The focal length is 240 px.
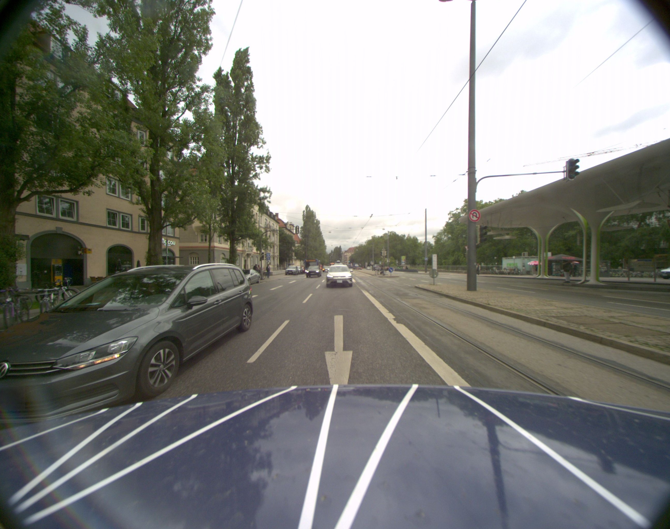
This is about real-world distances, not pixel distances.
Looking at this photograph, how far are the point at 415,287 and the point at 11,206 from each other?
19.5 meters

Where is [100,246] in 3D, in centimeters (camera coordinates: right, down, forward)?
(-2030, -181, 2025)

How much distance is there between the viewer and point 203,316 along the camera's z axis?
3848 millimetres

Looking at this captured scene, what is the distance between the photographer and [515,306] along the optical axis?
7832 millimetres

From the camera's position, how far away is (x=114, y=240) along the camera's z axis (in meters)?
21.5

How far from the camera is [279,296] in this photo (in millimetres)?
12798

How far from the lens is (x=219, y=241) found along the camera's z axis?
41225 mm

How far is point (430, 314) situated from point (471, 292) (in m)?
4.94

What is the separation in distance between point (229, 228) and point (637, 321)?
3052 centimetres

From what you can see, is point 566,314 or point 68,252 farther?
point 68,252

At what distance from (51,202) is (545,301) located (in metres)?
33.9

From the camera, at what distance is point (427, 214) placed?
141ft

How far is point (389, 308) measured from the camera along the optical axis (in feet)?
28.0

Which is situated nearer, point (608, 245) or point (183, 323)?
point (183, 323)

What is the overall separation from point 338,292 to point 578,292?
14.5 metres

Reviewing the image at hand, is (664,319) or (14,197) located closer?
(664,319)

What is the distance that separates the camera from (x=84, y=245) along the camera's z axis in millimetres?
19015

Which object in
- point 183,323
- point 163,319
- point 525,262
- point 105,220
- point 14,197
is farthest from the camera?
point 525,262

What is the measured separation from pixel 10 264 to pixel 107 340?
12.6 meters

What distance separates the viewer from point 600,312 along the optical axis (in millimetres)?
6671

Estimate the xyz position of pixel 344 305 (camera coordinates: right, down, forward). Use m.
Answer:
(0.34, 1.54, 9.35)

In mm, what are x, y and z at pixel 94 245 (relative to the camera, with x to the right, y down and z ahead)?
(-20331, -1785, 19770)

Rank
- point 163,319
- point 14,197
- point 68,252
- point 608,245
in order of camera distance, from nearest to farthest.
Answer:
1. point 163,319
2. point 14,197
3. point 68,252
4. point 608,245
